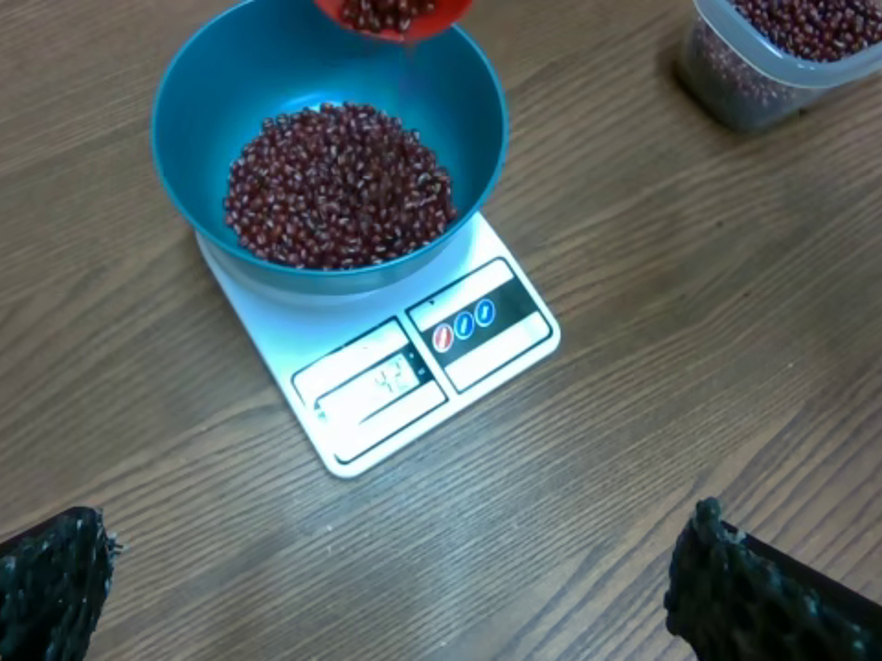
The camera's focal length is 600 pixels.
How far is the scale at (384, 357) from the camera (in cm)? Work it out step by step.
Real size ≈ 15.1 cm
Edge pixels: (267, 364), (492, 232)
Apparent size = √((492 − 267)² + (364 − 232)²) = 261 px
Distance = focal length × real size / apparent size = 600 × 15.1 / 261 = 34.7 cm
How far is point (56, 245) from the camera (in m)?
0.37
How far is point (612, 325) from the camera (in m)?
0.36
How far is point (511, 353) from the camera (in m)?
0.34
